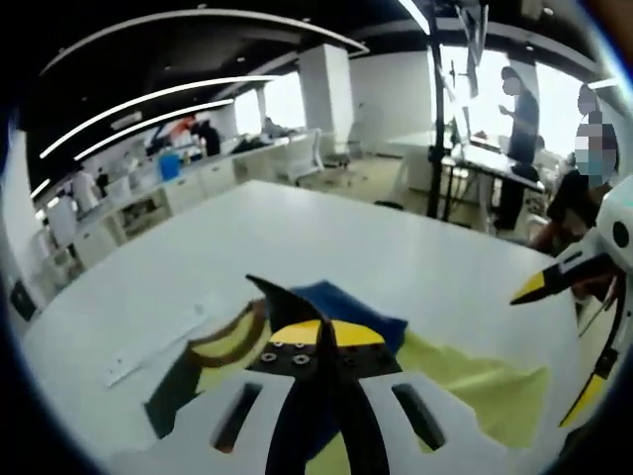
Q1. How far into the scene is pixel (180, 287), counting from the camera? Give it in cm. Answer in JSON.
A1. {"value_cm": 32.8}

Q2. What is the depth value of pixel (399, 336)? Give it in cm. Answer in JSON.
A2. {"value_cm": 21.2}

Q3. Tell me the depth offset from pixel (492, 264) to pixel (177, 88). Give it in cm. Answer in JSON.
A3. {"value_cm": 257.5}

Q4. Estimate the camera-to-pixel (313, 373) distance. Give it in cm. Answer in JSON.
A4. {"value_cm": 6.1}

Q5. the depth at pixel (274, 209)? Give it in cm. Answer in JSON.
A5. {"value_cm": 59.3}

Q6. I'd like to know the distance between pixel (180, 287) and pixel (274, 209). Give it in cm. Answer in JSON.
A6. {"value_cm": 34.5}

